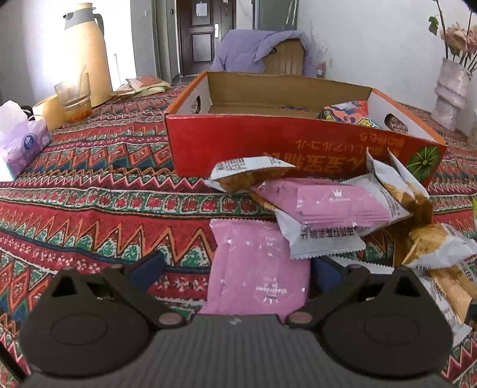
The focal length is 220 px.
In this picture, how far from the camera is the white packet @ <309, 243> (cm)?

Somewhere near 12.0 centimetres.

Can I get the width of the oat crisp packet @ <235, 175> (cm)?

2.0 centimetres wide.

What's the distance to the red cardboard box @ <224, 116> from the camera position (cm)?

Maybe 17.5 centimetres.

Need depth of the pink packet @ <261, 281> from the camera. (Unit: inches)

Its depth is about 4.6 inches.

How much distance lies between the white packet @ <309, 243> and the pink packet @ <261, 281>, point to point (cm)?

Around 3.4 centimetres, point to point.

